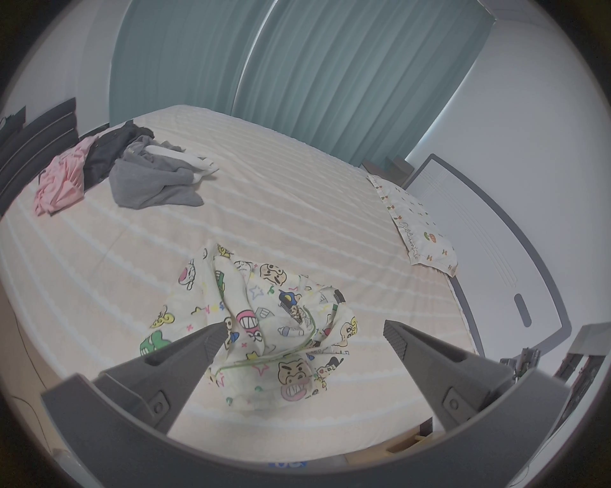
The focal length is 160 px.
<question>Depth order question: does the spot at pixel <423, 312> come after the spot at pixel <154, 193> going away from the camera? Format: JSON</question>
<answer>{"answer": true}</answer>
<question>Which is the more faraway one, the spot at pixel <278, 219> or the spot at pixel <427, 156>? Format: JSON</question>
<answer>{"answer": "spot at pixel <427, 156>"}</answer>
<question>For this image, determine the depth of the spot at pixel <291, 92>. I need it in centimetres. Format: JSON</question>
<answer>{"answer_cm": 101.7}</answer>
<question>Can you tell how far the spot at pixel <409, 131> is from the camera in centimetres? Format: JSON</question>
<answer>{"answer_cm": 121.6}</answer>
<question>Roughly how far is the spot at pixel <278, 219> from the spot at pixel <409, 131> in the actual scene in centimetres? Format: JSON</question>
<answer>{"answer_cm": 167.1}</answer>
